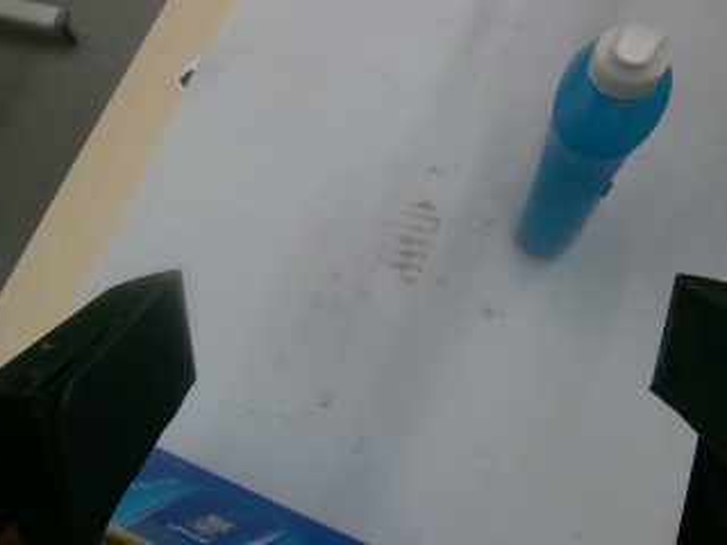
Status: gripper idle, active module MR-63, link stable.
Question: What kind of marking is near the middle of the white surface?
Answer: brown striped smudges, like a shoe print

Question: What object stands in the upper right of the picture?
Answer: a blue bottle with a white cap

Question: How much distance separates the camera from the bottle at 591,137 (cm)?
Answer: 24.1 cm

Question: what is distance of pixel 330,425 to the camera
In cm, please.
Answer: 37.6 cm

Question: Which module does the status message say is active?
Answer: MR-63

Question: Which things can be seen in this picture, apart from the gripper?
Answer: bottle, white sheet, table, blue printed item

